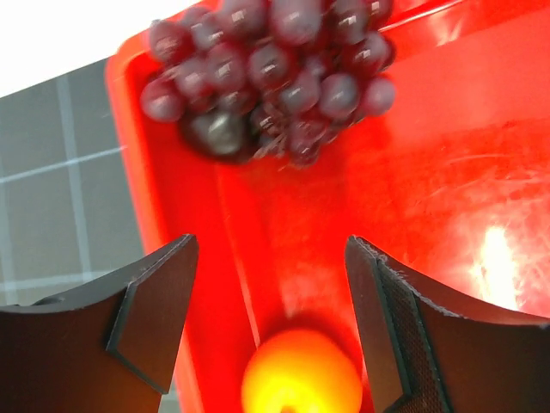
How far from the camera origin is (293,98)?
15.4 cm

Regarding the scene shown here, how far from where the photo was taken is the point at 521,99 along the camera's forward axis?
19.9 centimetres

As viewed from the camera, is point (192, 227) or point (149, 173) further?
point (192, 227)

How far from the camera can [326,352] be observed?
197 mm

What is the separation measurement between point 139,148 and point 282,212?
105 mm

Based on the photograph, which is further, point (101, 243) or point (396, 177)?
point (101, 243)

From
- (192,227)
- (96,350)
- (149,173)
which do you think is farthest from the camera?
(192,227)

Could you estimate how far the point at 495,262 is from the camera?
0.204 meters

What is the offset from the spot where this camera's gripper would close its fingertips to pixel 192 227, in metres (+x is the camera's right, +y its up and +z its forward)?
(-0.052, 0.004, 0.069)

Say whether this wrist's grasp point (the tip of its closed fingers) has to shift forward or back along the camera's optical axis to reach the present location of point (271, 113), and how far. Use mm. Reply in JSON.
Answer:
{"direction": "forward", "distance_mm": 32}

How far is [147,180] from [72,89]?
0.188 m

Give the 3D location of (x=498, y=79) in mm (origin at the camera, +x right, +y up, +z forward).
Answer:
(136, 77, 203)

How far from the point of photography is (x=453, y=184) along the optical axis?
211 mm

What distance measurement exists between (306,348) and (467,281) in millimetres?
109

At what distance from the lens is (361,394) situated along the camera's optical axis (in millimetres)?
204

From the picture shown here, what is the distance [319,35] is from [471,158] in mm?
127

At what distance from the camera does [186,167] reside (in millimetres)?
225

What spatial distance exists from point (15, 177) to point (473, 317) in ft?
1.330

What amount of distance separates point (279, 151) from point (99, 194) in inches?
7.55

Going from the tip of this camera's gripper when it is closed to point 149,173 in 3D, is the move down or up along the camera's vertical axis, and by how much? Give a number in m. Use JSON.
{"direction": "up", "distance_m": 0.037}

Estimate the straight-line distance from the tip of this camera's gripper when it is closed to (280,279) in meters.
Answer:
0.104

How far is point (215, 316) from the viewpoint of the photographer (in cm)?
22.1

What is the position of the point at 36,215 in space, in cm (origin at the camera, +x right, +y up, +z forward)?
(-23.4, -0.9, 32.5)

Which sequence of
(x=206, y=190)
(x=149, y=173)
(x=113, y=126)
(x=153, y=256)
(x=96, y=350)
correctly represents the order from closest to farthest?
(x=96, y=350) < (x=153, y=256) < (x=149, y=173) < (x=206, y=190) < (x=113, y=126)

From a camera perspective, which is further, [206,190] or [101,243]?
[101,243]

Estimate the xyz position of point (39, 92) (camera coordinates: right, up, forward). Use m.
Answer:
(-0.229, 0.110, 0.322)

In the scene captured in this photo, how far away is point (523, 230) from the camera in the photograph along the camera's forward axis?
0.654 feet
